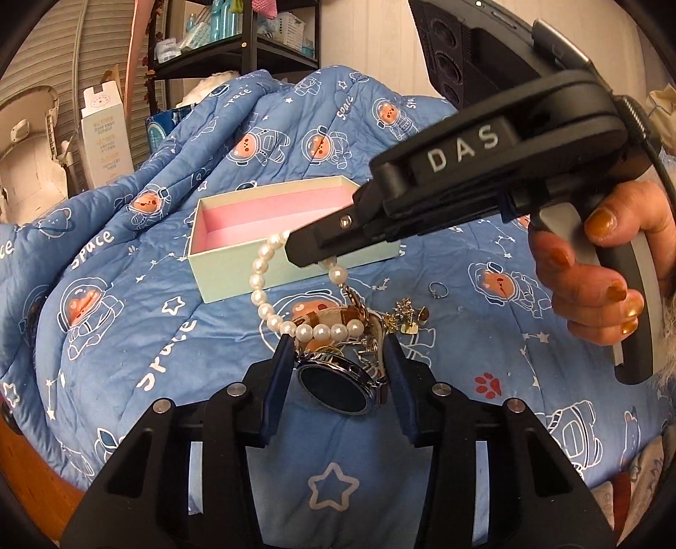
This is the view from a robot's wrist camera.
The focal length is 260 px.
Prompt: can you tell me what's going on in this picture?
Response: a black gripper is at some jewelry on a blue space-themed quilt, with an open box behind it and a hand holding another black device marked das on the right.

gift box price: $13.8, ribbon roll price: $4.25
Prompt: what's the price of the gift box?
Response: the gift box is $13.8.

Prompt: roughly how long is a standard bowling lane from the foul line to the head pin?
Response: it's about 60 feet, or a bit over 18 meters.

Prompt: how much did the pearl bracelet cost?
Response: i can't tell what it cost from a photo.

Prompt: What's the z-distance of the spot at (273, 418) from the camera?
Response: Maybe 7.0 cm.

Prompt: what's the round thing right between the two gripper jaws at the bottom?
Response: it looks like a watch with a dark face and a silver rim.

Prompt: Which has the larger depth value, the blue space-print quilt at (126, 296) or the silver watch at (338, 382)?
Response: The blue space-print quilt sits farther back.

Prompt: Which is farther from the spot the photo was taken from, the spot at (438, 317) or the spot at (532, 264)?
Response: The spot at (532, 264) is the farther one.

